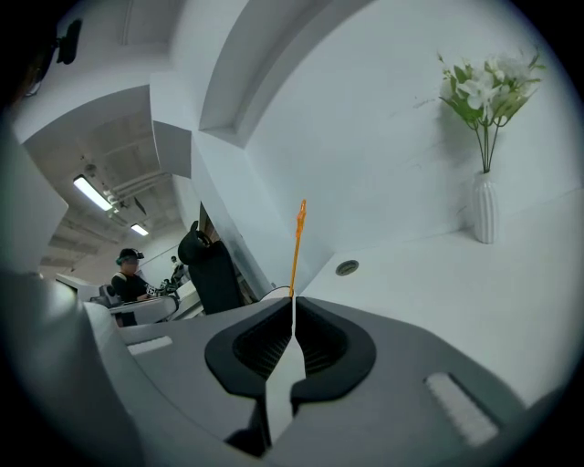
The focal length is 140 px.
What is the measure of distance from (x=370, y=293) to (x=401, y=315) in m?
0.080

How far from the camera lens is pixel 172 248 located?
4285 mm

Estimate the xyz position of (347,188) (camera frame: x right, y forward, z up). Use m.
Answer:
(0.146, 0.350, 0.115)

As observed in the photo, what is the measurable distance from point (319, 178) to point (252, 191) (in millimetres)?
299

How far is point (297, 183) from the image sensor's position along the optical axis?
45.8 cm

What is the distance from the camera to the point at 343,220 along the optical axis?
0.402m

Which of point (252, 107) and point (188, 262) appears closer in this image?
point (252, 107)

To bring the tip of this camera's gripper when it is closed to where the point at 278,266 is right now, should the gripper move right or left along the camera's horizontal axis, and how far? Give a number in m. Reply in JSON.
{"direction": "left", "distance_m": 0.052}

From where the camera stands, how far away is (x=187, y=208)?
185.7 centimetres

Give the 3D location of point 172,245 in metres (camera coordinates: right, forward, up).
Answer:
(-4.642, 4.265, -0.580)

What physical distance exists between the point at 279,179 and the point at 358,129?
0.317 m

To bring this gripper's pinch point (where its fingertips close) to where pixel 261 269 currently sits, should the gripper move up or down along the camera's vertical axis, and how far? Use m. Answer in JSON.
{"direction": "down", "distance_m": 0.094}

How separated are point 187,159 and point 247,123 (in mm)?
401

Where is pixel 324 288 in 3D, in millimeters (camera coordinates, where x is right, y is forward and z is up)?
(78, 327, -146)

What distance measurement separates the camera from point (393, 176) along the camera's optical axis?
259 mm

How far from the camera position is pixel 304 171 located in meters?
0.417

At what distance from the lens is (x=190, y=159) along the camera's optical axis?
58.5 centimetres

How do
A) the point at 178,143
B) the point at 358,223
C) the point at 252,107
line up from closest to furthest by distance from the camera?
the point at 358,223
the point at 252,107
the point at 178,143

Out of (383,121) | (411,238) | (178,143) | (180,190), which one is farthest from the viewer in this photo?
(180,190)

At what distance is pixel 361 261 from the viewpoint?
1.129 feet

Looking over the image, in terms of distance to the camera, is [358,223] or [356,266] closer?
[356,266]

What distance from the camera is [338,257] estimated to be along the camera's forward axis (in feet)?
1.412

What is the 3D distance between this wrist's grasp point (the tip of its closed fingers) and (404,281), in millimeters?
239

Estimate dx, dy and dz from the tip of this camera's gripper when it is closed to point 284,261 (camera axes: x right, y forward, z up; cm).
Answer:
(-3.1, 46.1, -7.5)

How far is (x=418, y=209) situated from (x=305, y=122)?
37.0cm

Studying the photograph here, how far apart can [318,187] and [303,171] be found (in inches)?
2.75

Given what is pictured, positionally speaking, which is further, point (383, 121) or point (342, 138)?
point (342, 138)
